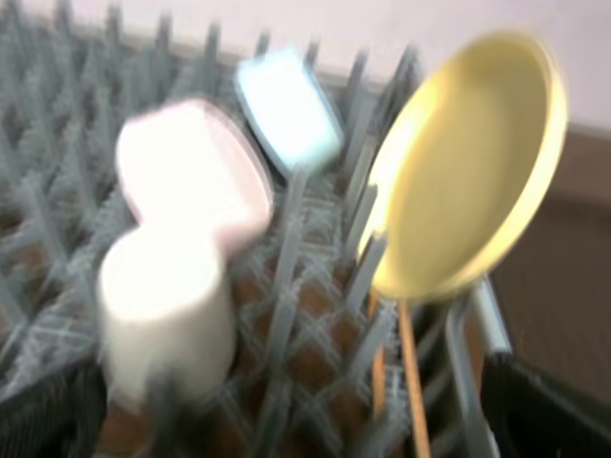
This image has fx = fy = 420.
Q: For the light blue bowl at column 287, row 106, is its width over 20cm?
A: Nope.
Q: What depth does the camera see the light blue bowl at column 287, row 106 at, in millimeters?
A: ~320mm.
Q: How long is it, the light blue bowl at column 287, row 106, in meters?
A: ~0.103m.
